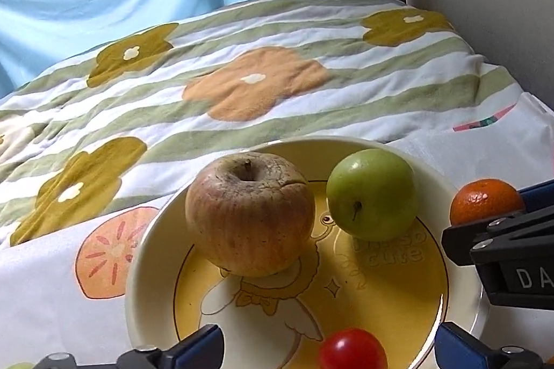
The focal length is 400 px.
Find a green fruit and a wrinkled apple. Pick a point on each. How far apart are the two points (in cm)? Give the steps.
Green fruit: pixel (371, 195), depth ≈ 21.7 cm
Wrinkled apple: pixel (250, 222), depth ≈ 19.2 cm
Gap in the image plane ≈ 6.3 cm
Depth gap = 21.7 - 19.2 = 2.5 cm
Total distance = √(gap in the image plane² + depth gap²) = √(6.3² + 2.5²) = 6.8 cm
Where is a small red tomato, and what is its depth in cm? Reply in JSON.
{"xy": [352, 361], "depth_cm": 17.6}
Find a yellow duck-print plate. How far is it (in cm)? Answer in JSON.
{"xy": [137, 291], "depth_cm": 20.6}
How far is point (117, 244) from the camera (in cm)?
27.3
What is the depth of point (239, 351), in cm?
21.0
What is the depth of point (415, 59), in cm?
72.7
